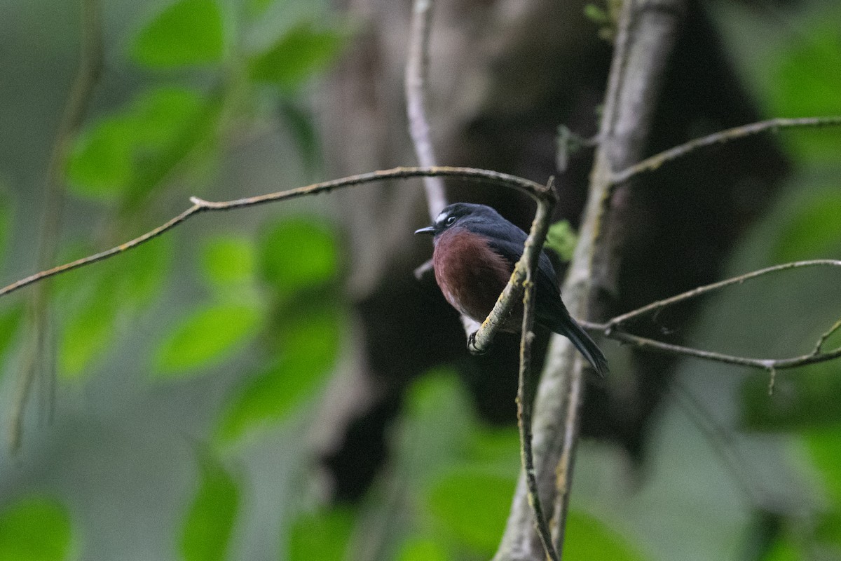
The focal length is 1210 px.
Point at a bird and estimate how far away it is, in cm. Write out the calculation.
Location: (492, 266)
Edge pixels: (434, 219), (606, 364)
Size in the image = √((606 - 434)² + (364 - 219)²) = 225 px
Physical size ≈ 11.0 cm
Distance from the camera = focal length · physical size / size in the image = 1210 · 11.0 / 225 = 59.2 cm
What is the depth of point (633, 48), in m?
0.854
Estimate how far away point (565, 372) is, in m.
0.758
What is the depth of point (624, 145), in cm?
82.0
